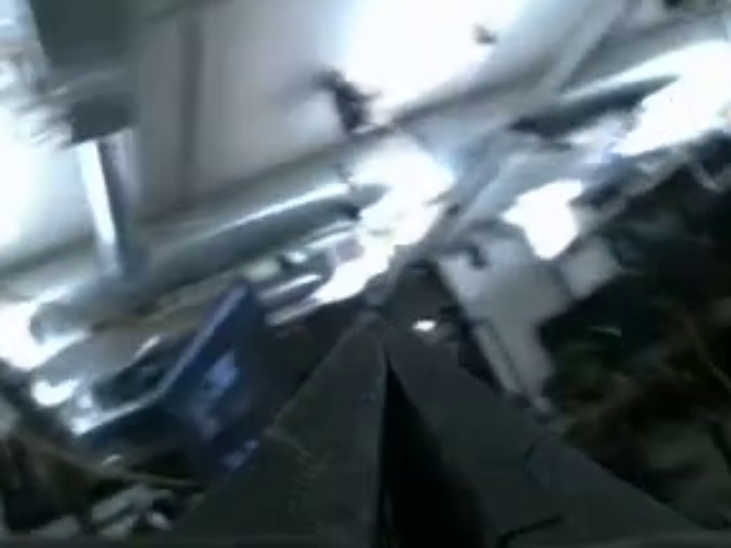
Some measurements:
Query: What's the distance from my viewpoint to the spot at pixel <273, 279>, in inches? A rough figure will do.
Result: around 119in
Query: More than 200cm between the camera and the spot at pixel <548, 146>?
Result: yes
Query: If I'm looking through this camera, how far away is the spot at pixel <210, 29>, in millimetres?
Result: around 2237mm
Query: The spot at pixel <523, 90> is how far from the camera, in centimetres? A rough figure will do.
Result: around 319cm
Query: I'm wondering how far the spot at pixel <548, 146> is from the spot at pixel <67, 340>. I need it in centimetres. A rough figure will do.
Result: around 196cm
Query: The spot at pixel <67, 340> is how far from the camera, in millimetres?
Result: around 2730mm
